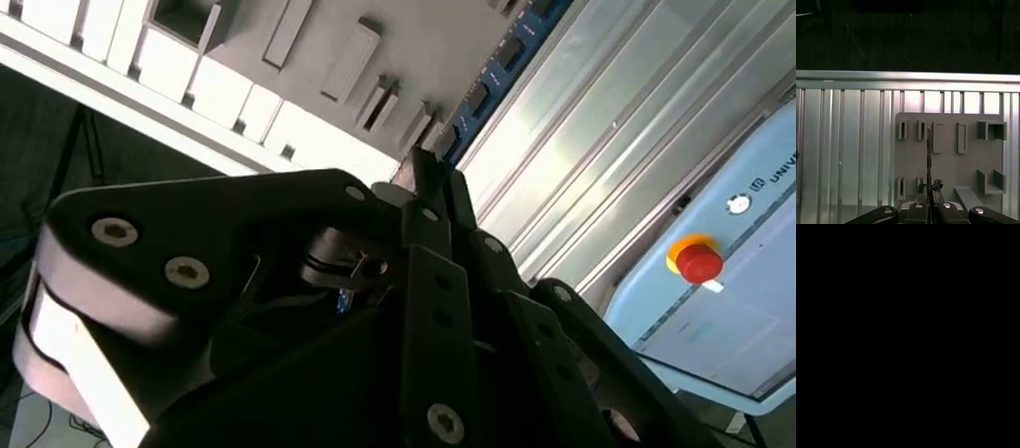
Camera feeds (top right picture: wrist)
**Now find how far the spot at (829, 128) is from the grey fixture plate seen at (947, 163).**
They're about 9.5 inches apart.

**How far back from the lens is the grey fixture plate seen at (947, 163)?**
That's 13.8 inches.

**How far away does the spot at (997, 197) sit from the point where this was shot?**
It's about 13.6 inches away.

